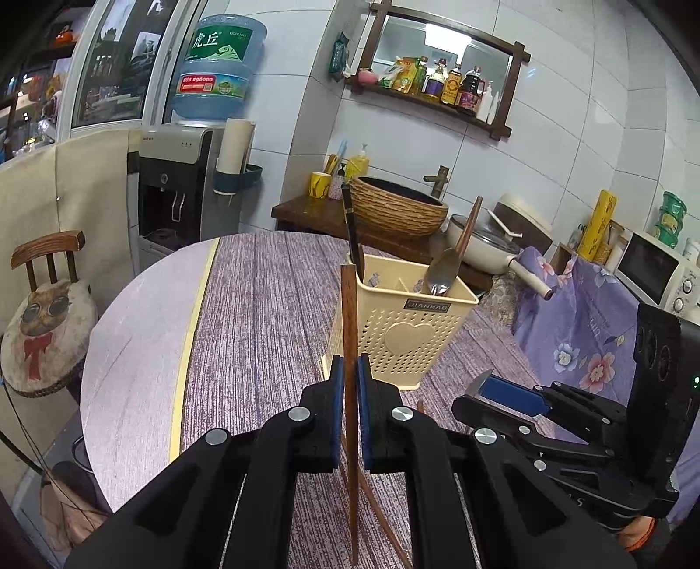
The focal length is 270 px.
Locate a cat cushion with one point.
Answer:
(44, 315)

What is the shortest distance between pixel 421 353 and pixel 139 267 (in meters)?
1.073

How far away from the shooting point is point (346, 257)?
0.632 meters

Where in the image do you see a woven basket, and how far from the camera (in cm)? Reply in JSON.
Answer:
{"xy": [396, 210], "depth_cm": 81.4}

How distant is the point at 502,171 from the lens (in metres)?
1.015

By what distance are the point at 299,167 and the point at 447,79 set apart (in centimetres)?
75.0

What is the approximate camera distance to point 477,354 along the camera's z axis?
1.475 feet

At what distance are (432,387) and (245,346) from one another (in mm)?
265

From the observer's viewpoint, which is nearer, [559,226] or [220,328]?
[220,328]

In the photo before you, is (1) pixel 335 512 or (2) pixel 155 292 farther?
(2) pixel 155 292

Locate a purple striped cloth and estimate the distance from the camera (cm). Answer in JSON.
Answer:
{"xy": [263, 315], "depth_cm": 39.1}

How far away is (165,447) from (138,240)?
0.925 m

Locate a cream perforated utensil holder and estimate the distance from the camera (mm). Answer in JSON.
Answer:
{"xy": [405, 326], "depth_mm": 267}

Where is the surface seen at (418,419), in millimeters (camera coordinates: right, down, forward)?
(20, 38, 74)

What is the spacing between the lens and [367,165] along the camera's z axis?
1.117 meters

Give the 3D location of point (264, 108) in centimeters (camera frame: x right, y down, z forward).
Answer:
(-30.2, -65.2, 74.7)

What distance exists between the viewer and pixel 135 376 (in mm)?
229

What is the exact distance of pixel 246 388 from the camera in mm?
279

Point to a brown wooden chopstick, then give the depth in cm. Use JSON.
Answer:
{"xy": [349, 315], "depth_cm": 12.2}

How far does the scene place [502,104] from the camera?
830 mm

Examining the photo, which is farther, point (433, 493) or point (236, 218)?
point (236, 218)

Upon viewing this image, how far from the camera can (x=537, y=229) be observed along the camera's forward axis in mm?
874
